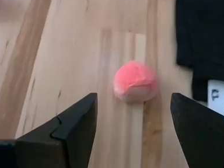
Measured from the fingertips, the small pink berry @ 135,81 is 1.8 cm away.
